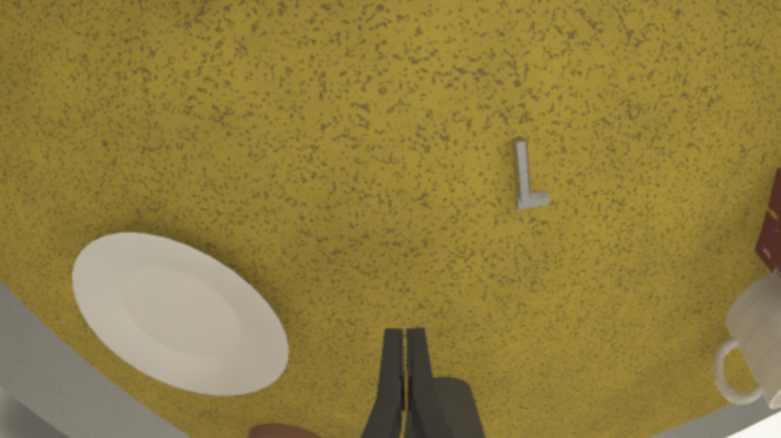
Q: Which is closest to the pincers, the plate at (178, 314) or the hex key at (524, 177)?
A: hex key
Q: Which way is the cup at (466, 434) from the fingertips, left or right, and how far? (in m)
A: 0.045 right
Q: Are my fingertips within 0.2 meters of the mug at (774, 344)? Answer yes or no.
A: No
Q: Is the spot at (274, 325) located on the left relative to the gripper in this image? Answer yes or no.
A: Yes
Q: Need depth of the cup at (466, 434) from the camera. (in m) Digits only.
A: 0.281
